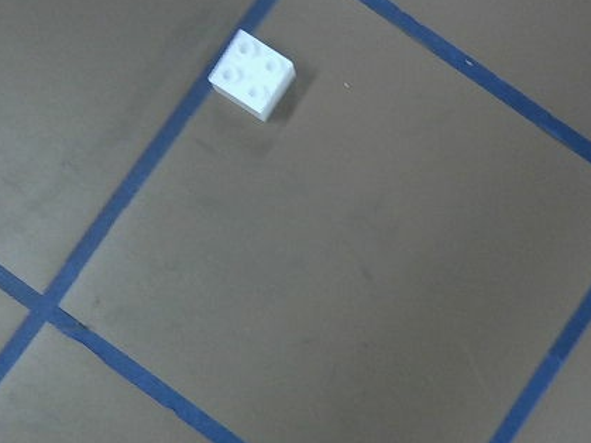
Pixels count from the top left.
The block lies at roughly thirty-four centimetres from the camera.
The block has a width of four centimetres.
